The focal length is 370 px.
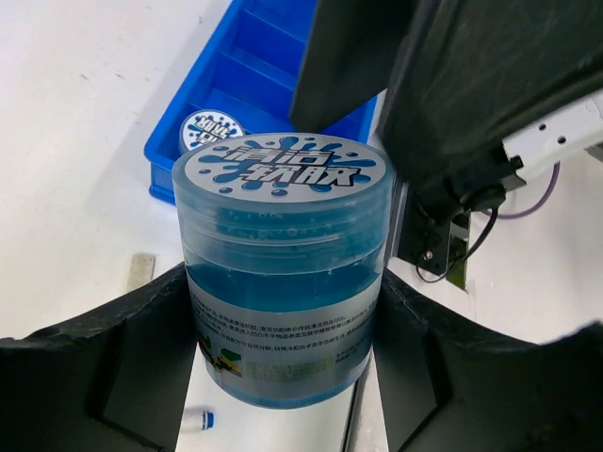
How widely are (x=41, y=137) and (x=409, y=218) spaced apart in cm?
43.1

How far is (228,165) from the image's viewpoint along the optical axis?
10.5 centimetres

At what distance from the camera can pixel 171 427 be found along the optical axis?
11.0cm

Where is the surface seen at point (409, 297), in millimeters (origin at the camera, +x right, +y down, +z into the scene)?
(30, 19, 104)

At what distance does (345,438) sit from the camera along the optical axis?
373mm

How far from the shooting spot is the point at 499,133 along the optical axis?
66 millimetres

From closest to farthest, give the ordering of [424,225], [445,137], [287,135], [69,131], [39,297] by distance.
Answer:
[445,137]
[287,135]
[39,297]
[69,131]
[424,225]

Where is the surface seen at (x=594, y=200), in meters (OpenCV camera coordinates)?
(0.561, -0.056, 0.699)

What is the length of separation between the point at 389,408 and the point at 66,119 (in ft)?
1.377

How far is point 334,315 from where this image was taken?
9.8cm

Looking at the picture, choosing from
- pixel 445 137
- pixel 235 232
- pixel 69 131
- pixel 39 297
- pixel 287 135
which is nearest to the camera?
pixel 445 137

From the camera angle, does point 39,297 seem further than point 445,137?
Yes

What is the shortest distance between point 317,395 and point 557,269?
24.61 inches

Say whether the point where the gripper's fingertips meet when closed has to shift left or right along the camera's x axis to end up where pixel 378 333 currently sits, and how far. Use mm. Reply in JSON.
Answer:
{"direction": "right", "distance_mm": 33}

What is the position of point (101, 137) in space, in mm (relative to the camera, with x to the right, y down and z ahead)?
(-212, -98, 389)

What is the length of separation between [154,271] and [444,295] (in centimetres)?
35.4

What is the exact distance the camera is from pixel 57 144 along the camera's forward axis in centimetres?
37.0

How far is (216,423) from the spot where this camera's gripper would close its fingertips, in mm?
255

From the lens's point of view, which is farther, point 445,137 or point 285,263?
point 285,263

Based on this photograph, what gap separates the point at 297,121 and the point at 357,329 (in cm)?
8.7

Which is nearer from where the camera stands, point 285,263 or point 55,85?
point 285,263

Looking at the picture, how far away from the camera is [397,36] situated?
0.149 metres

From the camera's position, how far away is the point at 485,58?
62 millimetres

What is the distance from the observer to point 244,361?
0.339 feet

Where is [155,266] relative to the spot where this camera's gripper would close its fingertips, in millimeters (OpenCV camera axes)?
(-137, 19, 214)

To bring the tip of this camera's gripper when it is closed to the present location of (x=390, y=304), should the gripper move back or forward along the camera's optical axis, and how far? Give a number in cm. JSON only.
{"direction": "back", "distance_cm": 4.0}

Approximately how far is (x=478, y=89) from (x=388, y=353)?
0.078m
